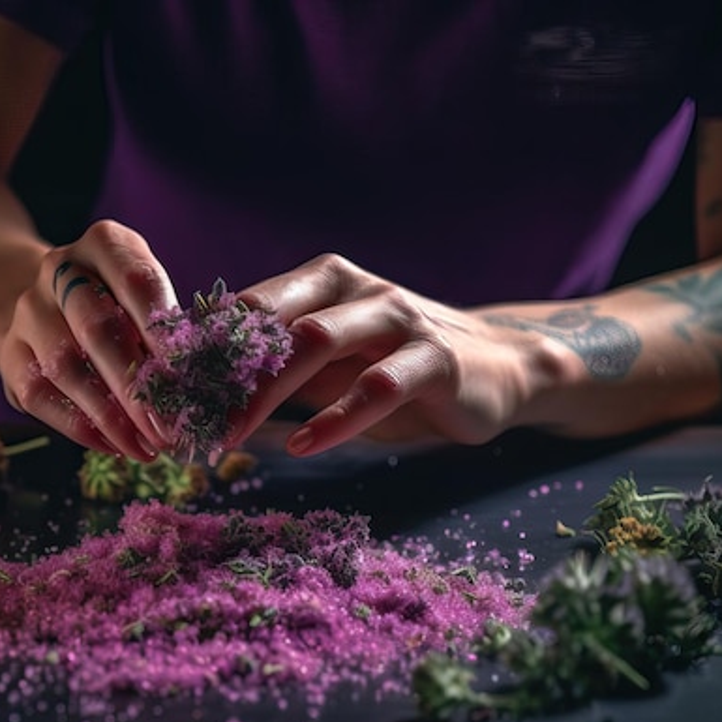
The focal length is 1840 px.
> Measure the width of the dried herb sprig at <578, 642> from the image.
6.6 centimetres
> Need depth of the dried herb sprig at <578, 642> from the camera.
91.5 centimetres
